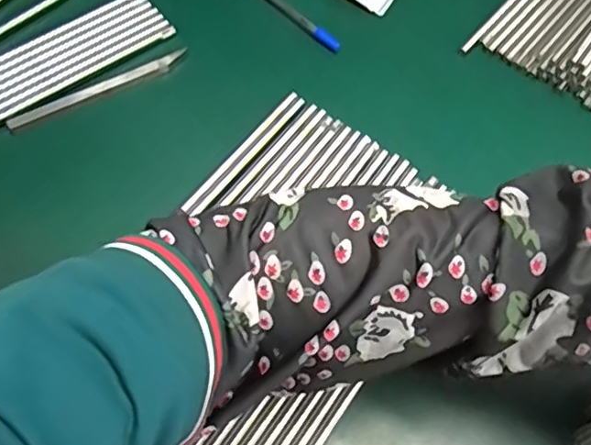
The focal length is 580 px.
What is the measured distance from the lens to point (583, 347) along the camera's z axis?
0.731ft

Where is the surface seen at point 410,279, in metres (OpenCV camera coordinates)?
(0.046, 0.023, 0.228)

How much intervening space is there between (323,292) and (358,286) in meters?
0.01

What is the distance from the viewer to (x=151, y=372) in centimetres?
21.1

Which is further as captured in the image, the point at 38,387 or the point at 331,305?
the point at 331,305

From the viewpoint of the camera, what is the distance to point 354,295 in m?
0.23

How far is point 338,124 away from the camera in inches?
16.95

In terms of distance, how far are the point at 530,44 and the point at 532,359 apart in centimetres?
32.0

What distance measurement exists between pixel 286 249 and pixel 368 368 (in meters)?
0.07

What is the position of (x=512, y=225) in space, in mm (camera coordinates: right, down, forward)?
(86, 1, 223)

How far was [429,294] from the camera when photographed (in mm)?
231

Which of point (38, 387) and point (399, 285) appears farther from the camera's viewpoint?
point (399, 285)

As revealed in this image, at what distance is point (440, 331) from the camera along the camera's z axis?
0.805ft

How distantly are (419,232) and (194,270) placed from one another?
0.293 ft

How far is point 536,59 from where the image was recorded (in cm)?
45.8

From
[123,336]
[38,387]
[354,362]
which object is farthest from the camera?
[354,362]

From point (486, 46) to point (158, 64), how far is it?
0.26 m

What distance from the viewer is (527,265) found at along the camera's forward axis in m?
0.22

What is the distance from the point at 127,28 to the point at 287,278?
359 mm

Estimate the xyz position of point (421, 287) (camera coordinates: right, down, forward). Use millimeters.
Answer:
(50, 26, 226)

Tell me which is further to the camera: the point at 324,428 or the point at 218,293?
the point at 324,428

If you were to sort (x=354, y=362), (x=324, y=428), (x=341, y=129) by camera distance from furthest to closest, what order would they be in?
(x=341, y=129) → (x=324, y=428) → (x=354, y=362)

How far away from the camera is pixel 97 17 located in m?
0.49
